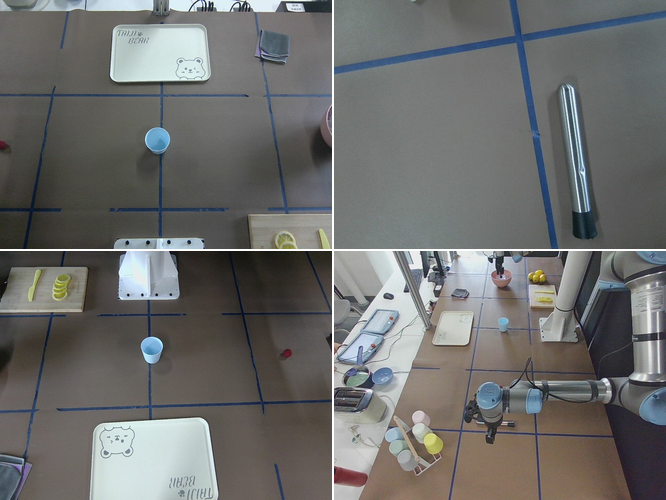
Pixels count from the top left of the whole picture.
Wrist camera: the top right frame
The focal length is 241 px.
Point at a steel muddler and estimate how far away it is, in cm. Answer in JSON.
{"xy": [574, 165], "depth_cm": 33.0}
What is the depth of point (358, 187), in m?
0.345
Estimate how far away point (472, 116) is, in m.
0.343
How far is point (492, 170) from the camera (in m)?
0.345
